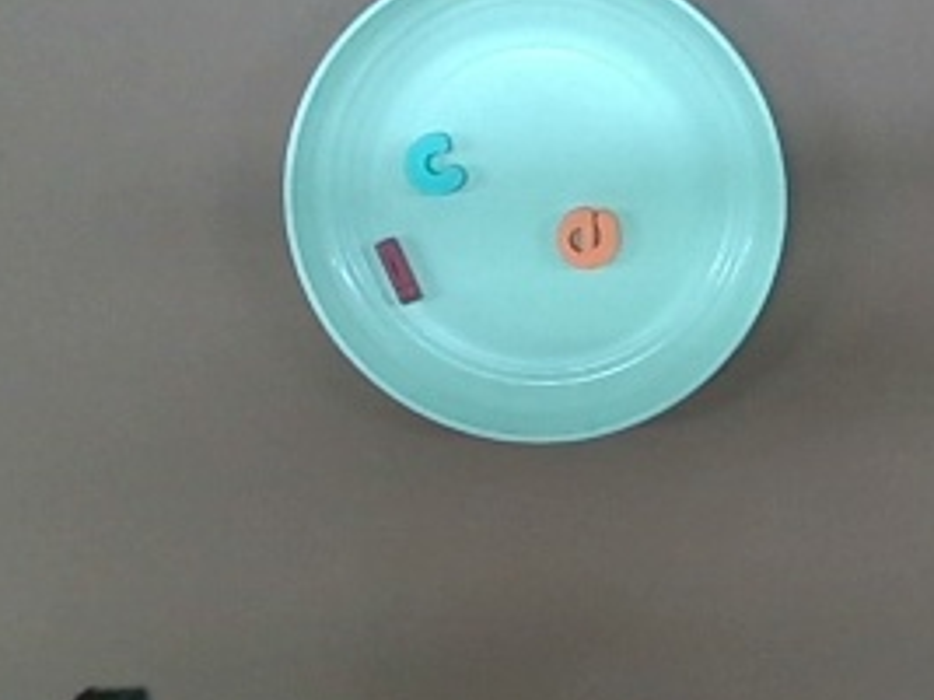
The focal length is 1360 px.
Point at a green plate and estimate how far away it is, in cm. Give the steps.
Pixel: (519, 92)
Opposite edges: (285, 196), (785, 196)
Apparent size = 785 - 285 = 500 px
Physical size ≈ 19.8 cm
Distance from the camera = focal length × physical size / apparent size = 1360 × 19.8 / 500 = 53.9 cm
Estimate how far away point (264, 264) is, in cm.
56.6
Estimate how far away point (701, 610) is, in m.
0.593
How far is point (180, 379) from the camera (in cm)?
57.6
